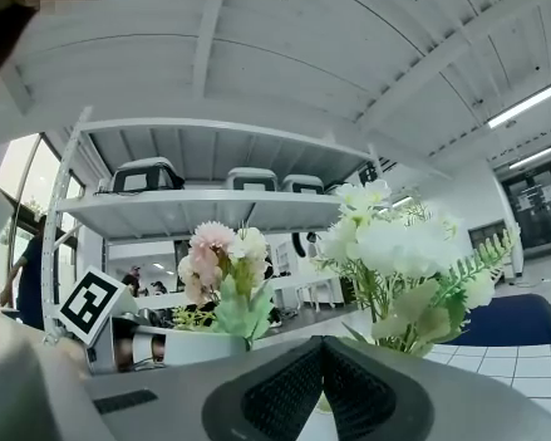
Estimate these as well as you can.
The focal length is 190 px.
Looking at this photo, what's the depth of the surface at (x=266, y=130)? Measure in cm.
111.7
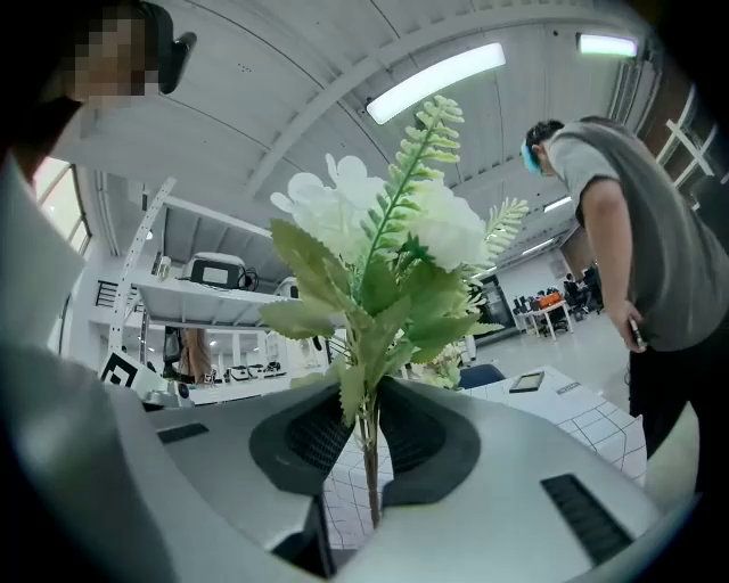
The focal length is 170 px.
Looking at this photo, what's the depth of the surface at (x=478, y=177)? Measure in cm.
194.0
